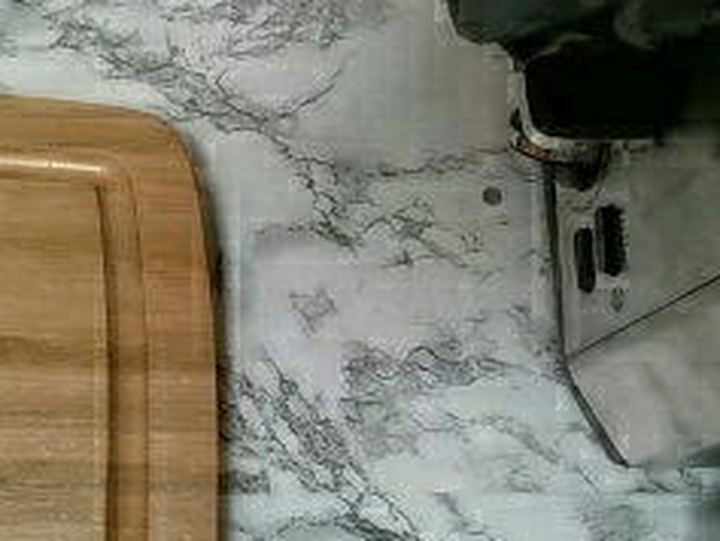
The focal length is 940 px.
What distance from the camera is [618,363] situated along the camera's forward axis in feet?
0.701

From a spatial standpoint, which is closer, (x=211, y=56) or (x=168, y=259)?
(x=168, y=259)

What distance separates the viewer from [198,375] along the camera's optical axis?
237 millimetres

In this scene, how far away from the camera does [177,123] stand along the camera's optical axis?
0.897ft

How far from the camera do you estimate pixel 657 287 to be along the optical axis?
0.632ft

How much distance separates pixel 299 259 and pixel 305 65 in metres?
0.062

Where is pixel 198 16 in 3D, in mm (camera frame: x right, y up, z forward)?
(-49, 77, 284)

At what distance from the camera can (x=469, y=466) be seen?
25.6 centimetres

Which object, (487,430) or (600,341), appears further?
(487,430)

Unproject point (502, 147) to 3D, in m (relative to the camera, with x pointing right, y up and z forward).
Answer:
(0.044, 0.038, 0.284)

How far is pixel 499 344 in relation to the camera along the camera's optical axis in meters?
0.266

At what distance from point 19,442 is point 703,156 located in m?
0.166

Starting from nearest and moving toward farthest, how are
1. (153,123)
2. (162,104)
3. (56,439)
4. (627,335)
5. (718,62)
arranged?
(718,62) → (627,335) → (56,439) → (153,123) → (162,104)

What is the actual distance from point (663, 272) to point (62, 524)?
5.79 inches

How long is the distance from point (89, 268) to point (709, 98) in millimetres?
153

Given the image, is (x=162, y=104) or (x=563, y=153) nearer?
(x=563, y=153)

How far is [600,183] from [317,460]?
0.338 ft

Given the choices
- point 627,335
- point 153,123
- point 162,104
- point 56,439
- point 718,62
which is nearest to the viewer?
point 718,62

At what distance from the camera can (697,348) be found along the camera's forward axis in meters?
0.183

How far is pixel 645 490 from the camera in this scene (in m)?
0.260

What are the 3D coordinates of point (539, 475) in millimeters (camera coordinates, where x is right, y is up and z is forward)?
(49, -56, 257)

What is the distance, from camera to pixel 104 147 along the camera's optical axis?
250 mm

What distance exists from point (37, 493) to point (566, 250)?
0.141 metres
